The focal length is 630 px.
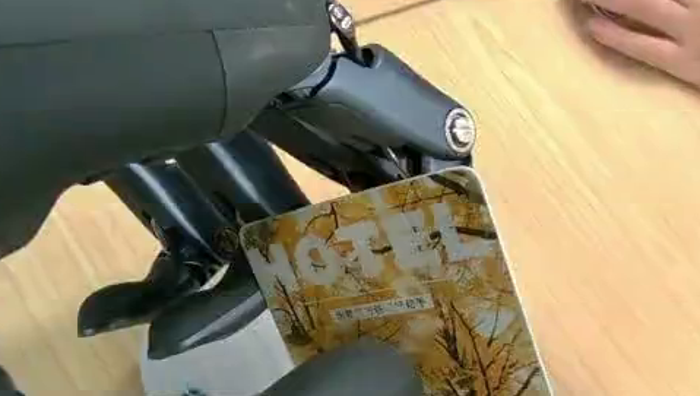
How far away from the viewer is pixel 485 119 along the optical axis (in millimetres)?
331

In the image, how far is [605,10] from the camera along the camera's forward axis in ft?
1.190

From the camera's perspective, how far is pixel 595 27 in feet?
1.197

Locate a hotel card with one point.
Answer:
(434, 354)

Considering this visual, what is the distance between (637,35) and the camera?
354 millimetres

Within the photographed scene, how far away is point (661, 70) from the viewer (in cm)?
37.4
